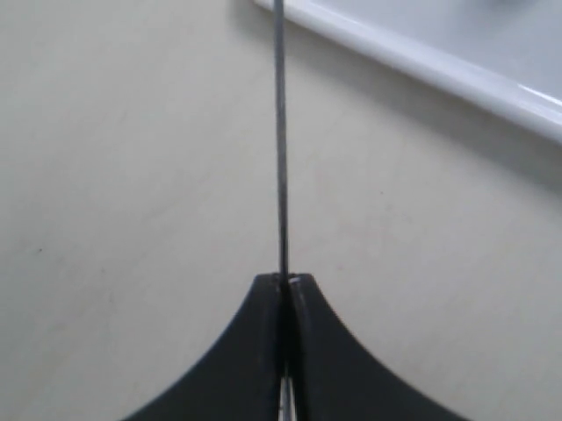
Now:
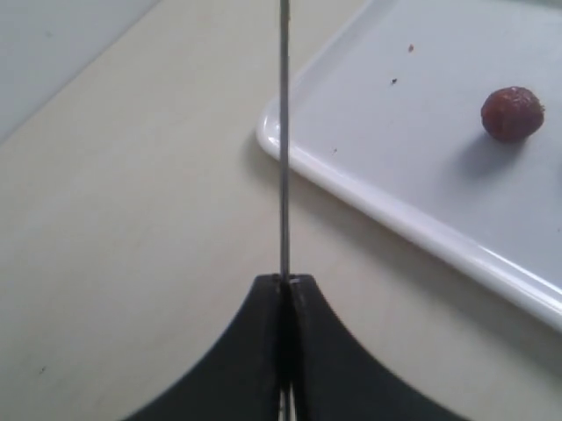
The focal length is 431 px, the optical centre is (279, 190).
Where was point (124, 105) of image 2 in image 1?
out of view
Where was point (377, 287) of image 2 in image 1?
[388, 139]
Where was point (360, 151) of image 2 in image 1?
out of view
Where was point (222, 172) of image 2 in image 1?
[209, 32]
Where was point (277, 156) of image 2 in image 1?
[270, 5]
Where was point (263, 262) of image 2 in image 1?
[261, 125]
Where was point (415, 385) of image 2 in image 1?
[431, 234]
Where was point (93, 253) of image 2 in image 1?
[76, 132]
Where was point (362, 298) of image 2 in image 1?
[372, 152]
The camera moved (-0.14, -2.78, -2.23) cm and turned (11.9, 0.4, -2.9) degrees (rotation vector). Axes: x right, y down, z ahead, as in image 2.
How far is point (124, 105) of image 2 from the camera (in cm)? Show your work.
In image 1: out of view, so can't triangulate
Depth ≈ 36.4 cm
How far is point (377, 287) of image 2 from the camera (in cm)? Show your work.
In image 1: (388, 139)
Lens distortion: small
Without the rotation = (388, 139) rotated by (-11.9, -0.4, 2.9) degrees = (385, 234)
Parallax in y = 234 − 287 = -53 px
Pixels from centre = 234 − 190 = 44 px
Depth = (focal length × move down − pixels from centre × move ahead) / parallax = (431 × (-2.78) − 44 × (-2.23)) / (-53) = (-1198.18 − (-98.12)) / (-53) = -1100.06 / (-53) = 20.8 cm
